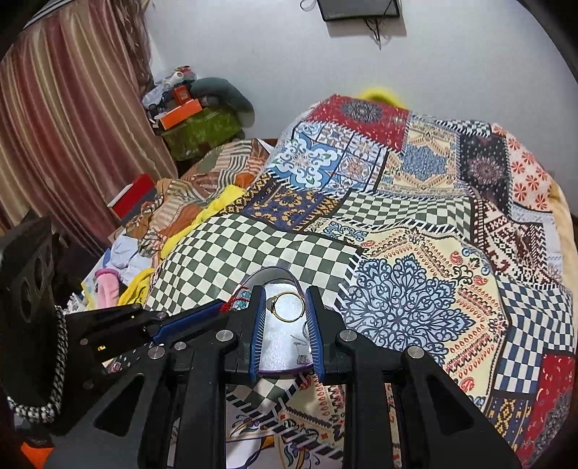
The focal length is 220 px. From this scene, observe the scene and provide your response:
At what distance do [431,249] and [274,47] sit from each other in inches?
56.45

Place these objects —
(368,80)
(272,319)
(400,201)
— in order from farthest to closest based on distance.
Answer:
1. (368,80)
2. (400,201)
3. (272,319)

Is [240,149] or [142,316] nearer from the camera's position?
[142,316]

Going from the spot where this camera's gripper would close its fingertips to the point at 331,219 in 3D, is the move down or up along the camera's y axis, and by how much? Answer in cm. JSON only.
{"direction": "up", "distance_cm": 6.2}

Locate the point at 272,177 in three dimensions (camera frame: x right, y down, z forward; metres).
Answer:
(-0.017, -0.108, 0.382)

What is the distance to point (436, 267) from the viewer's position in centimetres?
19.2

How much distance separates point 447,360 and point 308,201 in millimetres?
286

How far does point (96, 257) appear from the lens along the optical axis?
1.257 meters

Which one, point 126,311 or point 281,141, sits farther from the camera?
point 281,141

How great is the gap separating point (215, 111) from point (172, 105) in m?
0.309

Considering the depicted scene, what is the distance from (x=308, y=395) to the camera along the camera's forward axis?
0.485 ft

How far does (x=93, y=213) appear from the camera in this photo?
1189mm

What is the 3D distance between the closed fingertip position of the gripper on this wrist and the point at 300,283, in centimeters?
9.6

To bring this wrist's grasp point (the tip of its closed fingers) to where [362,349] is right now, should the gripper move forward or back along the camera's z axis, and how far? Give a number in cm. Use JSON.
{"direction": "back", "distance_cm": 6.0}

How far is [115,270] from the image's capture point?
59.9 centimetres

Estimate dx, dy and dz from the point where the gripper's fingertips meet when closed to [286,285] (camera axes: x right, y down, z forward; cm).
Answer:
(0.3, 0.8, 8.1)

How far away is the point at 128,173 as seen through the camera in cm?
139.3

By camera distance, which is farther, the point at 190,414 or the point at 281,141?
the point at 281,141

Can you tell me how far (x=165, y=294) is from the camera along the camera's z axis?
26.2cm

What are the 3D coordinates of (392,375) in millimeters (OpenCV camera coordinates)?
(39, 48, 61)

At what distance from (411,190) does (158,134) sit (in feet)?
5.677

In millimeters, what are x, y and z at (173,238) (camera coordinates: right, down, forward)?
(-236, -1, 449)

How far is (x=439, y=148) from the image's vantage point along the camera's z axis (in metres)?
0.407

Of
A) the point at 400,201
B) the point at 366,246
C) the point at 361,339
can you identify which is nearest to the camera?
the point at 361,339

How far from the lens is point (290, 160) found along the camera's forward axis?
414 mm

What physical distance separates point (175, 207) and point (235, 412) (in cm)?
76.4

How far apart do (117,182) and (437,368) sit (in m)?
1.881
